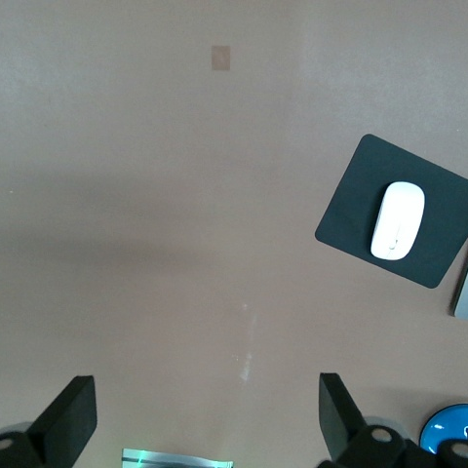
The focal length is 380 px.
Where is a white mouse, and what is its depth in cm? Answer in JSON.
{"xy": [398, 224], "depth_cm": 51.7}
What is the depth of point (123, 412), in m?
0.638
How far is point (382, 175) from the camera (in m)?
0.523
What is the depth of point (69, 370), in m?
0.616
